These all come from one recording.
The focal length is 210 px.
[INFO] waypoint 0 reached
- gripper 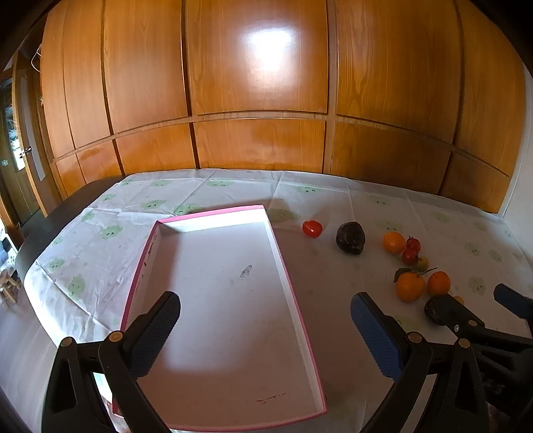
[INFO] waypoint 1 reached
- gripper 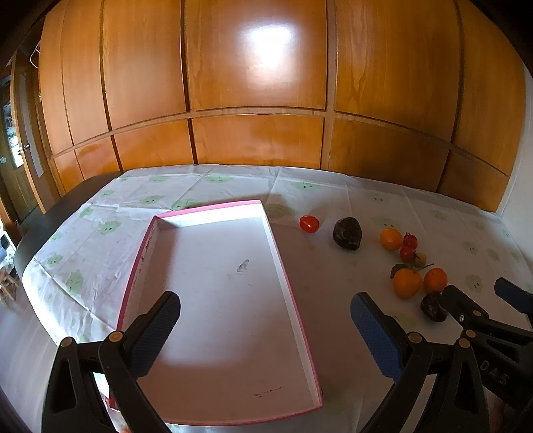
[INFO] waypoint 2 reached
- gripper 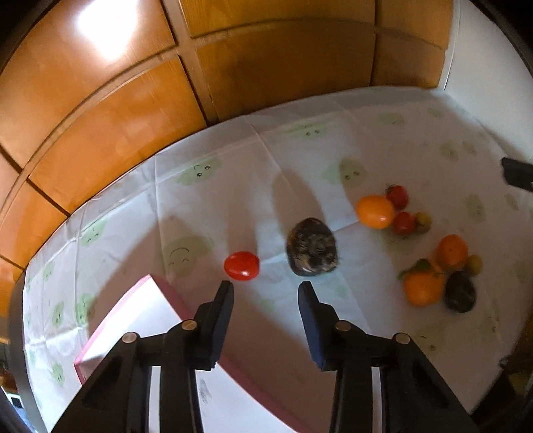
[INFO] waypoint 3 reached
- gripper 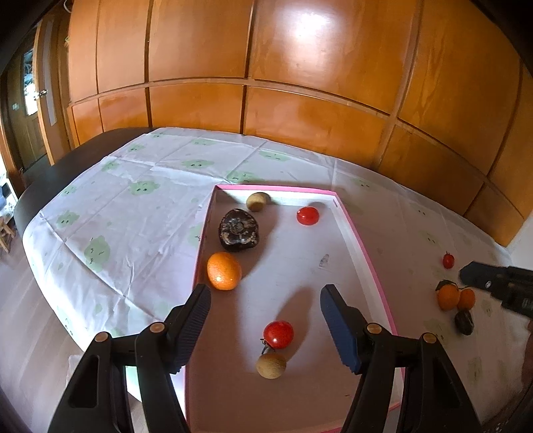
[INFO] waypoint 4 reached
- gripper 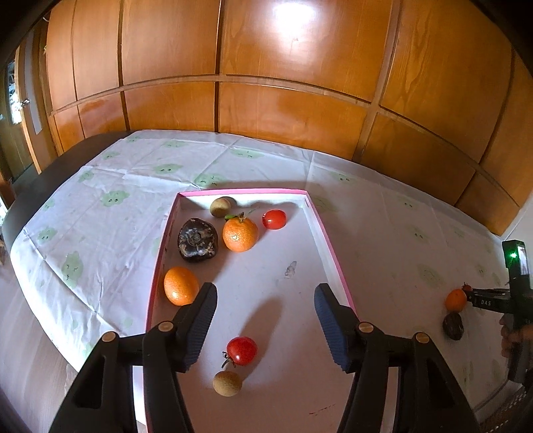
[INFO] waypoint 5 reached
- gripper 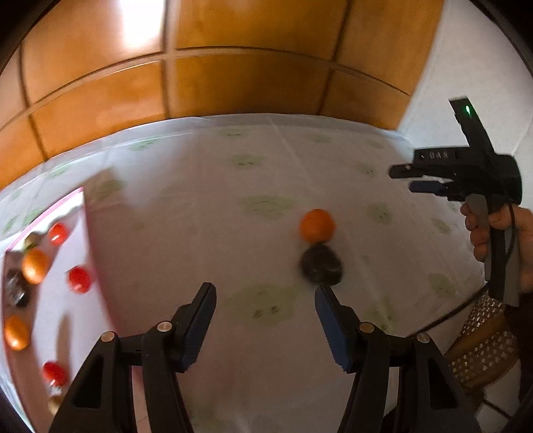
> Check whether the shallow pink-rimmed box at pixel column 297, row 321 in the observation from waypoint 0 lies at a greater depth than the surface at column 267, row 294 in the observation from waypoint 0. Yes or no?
no
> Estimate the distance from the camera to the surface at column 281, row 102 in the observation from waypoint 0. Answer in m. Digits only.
0.436
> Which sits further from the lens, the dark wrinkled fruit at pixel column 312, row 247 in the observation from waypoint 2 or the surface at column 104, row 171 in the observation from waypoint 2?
surface at column 104, row 171 in the observation from waypoint 2
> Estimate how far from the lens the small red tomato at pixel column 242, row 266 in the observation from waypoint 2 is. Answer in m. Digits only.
0.170
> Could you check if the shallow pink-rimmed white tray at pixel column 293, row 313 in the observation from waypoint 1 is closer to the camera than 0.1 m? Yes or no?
no
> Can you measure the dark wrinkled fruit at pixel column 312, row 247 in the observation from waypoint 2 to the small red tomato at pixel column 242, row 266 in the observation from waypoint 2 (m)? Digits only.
0.060
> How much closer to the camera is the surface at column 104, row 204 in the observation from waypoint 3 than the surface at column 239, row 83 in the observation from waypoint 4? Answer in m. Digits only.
0.123
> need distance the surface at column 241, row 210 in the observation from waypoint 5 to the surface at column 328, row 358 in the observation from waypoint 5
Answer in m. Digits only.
0.190
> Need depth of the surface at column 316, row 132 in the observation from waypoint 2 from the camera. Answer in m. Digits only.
0.273
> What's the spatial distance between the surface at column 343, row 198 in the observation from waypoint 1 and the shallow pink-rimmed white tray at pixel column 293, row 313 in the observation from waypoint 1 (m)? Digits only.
0.302
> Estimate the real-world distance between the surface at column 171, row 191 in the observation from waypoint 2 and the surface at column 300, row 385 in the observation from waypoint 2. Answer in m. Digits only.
0.268
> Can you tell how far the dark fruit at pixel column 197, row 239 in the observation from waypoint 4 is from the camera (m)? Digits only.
0.217
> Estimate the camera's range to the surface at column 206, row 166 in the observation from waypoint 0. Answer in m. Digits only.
0.598
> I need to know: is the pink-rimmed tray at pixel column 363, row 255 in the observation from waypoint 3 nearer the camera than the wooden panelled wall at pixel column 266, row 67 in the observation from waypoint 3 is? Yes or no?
yes
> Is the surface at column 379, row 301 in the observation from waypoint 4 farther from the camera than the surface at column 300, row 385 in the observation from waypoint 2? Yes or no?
yes
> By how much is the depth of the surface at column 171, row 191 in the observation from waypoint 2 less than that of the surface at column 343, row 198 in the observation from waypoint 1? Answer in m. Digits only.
0.158
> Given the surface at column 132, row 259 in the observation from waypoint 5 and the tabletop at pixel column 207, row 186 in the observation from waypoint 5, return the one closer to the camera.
surface at column 132, row 259 in the observation from waypoint 5
